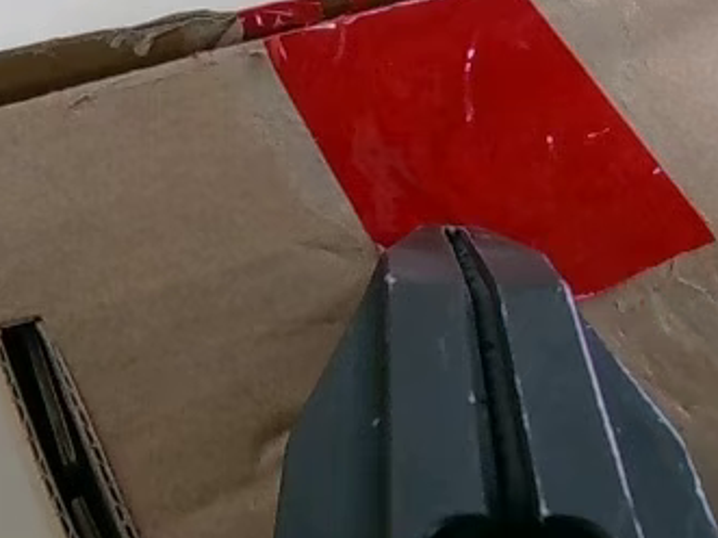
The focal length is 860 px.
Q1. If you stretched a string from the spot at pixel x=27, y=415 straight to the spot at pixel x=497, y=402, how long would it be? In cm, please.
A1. 5.1 cm

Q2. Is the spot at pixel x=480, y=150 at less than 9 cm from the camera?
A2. no

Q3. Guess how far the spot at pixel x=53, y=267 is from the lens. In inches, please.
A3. 3.8 in

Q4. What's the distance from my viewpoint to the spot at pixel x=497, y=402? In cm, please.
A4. 6.8 cm

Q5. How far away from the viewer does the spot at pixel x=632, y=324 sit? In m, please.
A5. 0.107 m

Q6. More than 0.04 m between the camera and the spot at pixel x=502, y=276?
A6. yes

